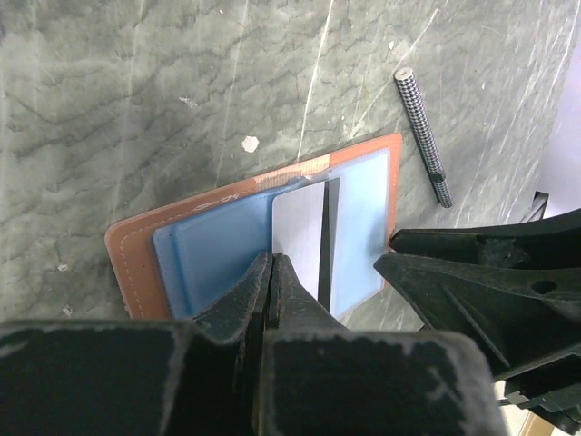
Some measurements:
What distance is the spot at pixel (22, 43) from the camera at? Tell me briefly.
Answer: Roughly 0.084 meters from the viewpoint.
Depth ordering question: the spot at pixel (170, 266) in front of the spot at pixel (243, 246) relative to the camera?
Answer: yes
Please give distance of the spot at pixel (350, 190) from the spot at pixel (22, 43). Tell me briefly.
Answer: Somewhere around 0.144 meters.
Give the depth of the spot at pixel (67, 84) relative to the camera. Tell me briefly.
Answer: 0.092 meters.
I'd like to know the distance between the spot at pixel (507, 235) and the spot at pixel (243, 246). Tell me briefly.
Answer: ~0.140 meters
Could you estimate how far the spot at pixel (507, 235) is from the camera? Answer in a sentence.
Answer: It's 0.186 meters away.
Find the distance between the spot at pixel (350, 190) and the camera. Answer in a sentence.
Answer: It's about 0.188 meters away.
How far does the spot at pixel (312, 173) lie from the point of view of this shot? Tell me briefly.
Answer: Looks like 0.166 meters.
